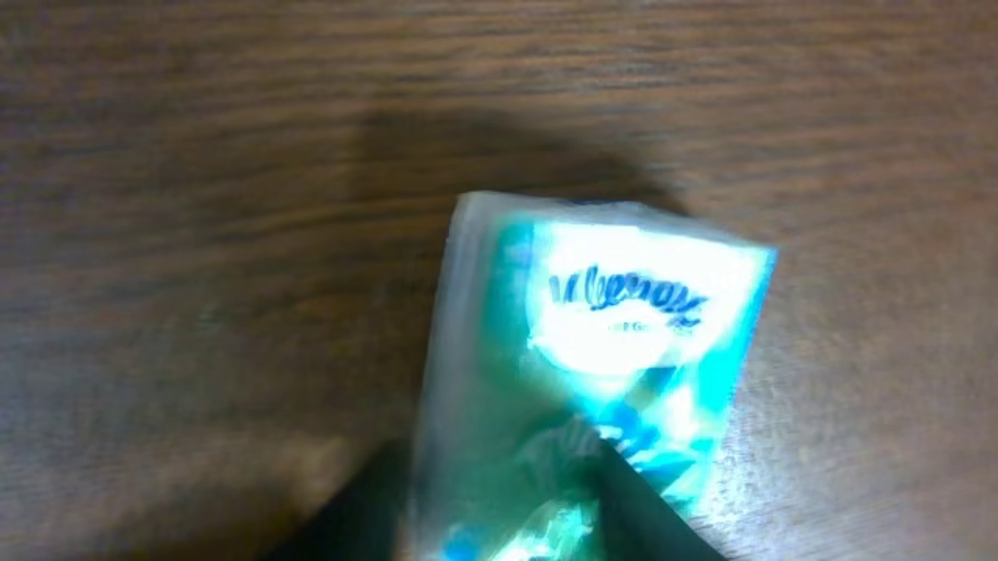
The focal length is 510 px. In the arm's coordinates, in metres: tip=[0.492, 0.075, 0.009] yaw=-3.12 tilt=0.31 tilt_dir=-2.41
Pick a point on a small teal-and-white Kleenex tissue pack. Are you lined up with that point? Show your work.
Small teal-and-white Kleenex tissue pack: pixel (601, 329)
Going straight down, the gripper lands at: (493, 464)
Gap right in the image ≈ 0.014 m
Gap up in the image ≈ 0.031 m
Image right, in the arm's axes = (cos(yaw), sin(yaw)) = (cos(-3.12), sin(-3.12)) = (-1.000, -0.022)
Image up, in the arm's axes = (-sin(yaw), cos(yaw)) = (0.022, -1.000)
Move = gap right × image right + gap up × image up = 0.014 × (-1.000, -0.022) + 0.031 × (0.022, -1.000) = (-0.013, -0.031) m
Target = tip + move = (0.492, 0.075) + (-0.013, -0.031) = (0.479, 0.044) m
Length of the move = √((-0.013)² + (-0.031)²) = 0.034 m
Lined up (within 0.02 m)? 0.034 ≥ 0.02, so no
